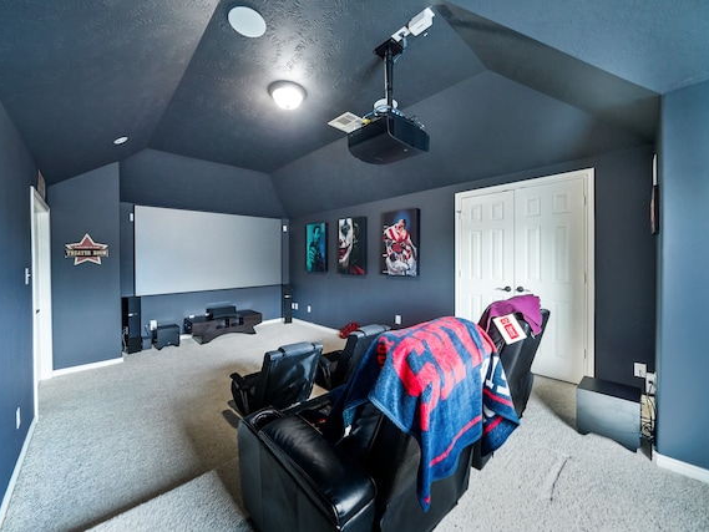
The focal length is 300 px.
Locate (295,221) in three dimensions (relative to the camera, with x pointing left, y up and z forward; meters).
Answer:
(1.29, 0.99, 6.55)

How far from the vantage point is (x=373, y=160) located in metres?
2.63

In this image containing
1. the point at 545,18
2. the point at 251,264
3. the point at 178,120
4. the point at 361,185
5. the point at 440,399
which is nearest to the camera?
the point at 440,399

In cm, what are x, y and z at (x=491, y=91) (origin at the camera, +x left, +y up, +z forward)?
(-125, 159, 272)

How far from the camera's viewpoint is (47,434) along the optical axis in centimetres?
239

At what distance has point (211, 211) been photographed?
18.2 ft

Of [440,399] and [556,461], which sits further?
[556,461]

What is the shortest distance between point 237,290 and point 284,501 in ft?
17.3

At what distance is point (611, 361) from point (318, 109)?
3.89m

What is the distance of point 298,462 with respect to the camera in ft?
3.60

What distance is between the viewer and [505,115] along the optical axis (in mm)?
2895

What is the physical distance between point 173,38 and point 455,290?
12.3ft

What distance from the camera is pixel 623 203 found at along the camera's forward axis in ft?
9.32

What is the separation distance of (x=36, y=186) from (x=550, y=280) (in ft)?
17.3

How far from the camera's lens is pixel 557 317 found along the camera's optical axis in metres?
3.22

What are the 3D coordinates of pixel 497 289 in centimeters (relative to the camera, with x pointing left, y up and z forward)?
(-174, -29, 363)

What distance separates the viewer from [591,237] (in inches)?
118

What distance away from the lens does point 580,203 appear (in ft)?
10.1

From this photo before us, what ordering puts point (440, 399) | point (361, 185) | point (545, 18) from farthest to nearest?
1. point (361, 185)
2. point (545, 18)
3. point (440, 399)

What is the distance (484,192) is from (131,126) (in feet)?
12.9

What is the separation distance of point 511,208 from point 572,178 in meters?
0.63

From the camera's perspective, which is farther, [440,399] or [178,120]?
[178,120]

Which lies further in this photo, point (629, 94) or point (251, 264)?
point (251, 264)
